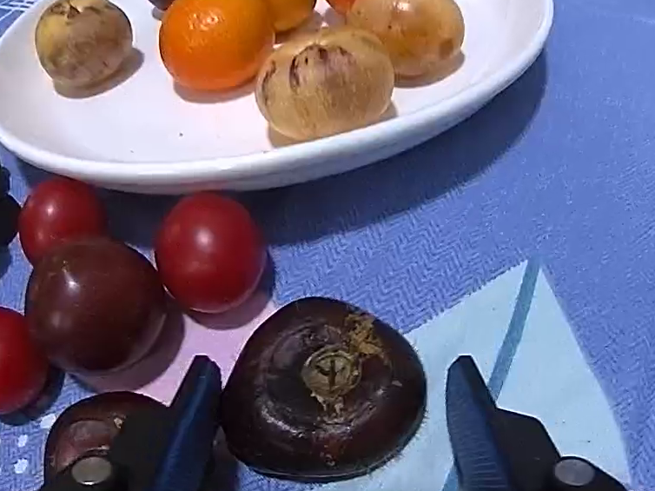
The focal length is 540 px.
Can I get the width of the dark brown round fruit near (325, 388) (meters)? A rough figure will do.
0.04
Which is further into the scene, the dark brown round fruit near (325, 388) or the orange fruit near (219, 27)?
orange fruit
